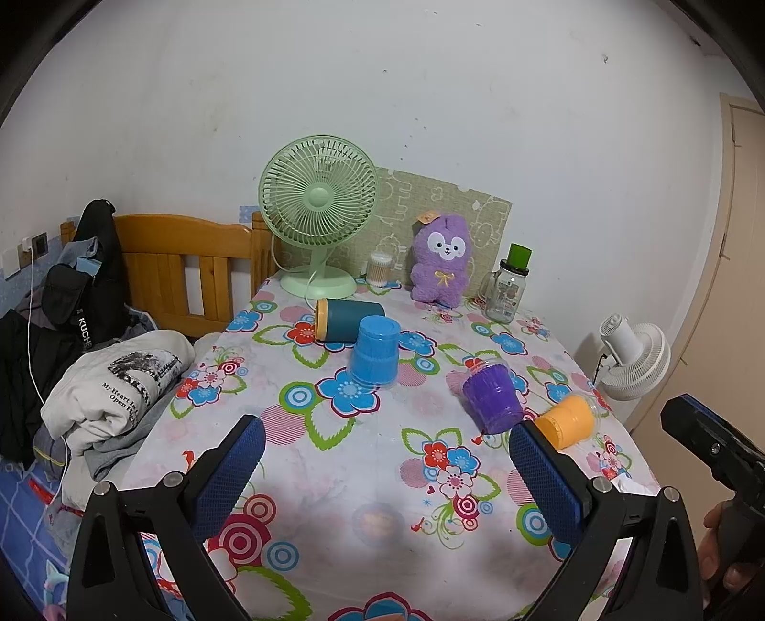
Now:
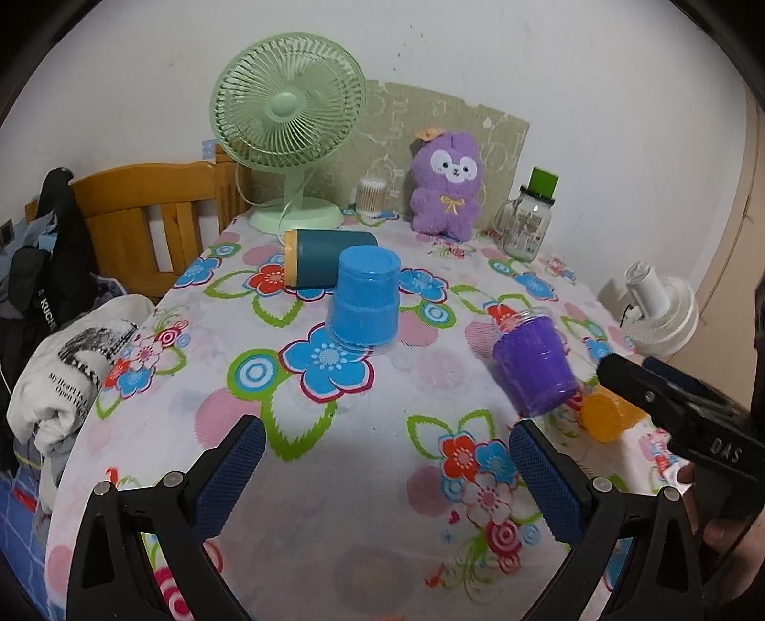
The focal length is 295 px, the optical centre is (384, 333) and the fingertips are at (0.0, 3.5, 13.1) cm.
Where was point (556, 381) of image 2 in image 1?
[504, 407]
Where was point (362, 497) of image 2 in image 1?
[371, 475]
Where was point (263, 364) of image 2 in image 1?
[304, 392]
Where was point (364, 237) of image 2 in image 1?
[376, 308]
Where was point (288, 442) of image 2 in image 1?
[323, 439]
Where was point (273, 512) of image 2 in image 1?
[313, 480]
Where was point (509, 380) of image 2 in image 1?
[475, 409]
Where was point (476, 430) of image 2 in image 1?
[448, 440]
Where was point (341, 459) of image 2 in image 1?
[357, 451]
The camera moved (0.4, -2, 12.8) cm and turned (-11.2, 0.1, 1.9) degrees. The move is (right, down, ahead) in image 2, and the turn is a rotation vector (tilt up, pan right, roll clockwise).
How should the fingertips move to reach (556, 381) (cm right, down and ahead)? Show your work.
Match in image 1: (504, 407)
Lens distortion: too large to triangulate
Depth by eye ≈ 21.5 cm
Right of the camera ≈ 14.4 cm
Down from the camera ≈ 4.1 cm
Offset = (right, down, depth) - fingertips = (14.4, 4.1, 21.5) - (0.0, 3.5, 13.1) = (14.4, 0.6, 8.4) cm
Is that point where the fingertips would close? no
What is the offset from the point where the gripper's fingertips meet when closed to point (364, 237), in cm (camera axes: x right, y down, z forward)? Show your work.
Match in image 1: (376, 308)
Lens distortion: too large to triangulate
Depth by eye ≈ 33.6 cm
Right of the camera ≈ -2.4 cm
Down from the camera ≈ -11.3 cm
Offset = (right, down, depth) - fingertips = (-2.4, -11.3, 33.6) - (0.0, 3.5, 13.1) = (-2.4, -14.8, 20.5) cm
Is that point where the fingertips would close? no
